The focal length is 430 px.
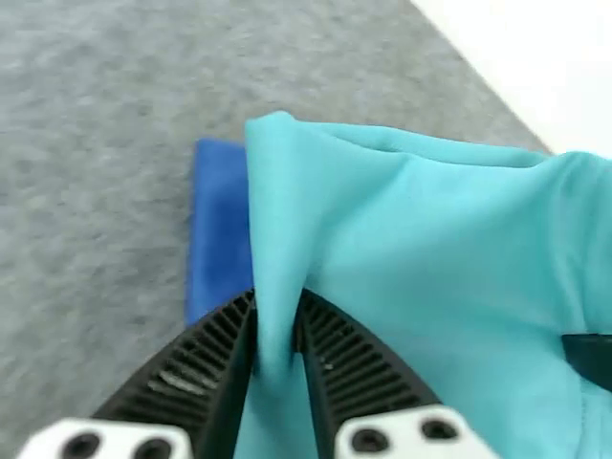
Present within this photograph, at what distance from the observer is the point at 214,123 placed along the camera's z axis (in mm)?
275

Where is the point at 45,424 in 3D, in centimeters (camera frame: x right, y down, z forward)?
(-10.5, 8.4, 18.3)

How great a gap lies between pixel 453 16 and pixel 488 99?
0.286ft

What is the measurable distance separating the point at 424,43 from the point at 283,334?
0.338 metres

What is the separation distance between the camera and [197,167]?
247 millimetres

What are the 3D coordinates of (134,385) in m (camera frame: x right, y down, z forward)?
(-0.031, 0.032, 0.086)

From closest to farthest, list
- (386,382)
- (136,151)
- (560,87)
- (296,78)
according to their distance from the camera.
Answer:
(386,382)
(136,151)
(296,78)
(560,87)

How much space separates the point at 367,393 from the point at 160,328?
0.501ft

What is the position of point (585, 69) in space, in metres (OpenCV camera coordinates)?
(0.248, -0.132, 0.371)

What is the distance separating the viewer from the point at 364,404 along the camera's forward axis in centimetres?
8.4

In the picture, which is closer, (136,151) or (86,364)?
(86,364)

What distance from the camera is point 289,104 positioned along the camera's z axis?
0.997 ft

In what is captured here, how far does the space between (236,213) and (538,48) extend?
31.8 centimetres

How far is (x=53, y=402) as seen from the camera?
0.614 ft

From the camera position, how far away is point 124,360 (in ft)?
0.668

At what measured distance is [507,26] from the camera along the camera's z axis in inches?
15.02

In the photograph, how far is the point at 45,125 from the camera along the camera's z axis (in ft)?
0.773

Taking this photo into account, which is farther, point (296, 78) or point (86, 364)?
point (296, 78)

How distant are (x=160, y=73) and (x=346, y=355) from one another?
0.238 metres

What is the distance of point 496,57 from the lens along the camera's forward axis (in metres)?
0.401

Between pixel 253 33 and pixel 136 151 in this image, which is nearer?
pixel 136 151

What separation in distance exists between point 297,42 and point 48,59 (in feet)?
0.555

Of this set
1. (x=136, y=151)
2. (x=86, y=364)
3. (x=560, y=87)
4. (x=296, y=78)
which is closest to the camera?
(x=86, y=364)
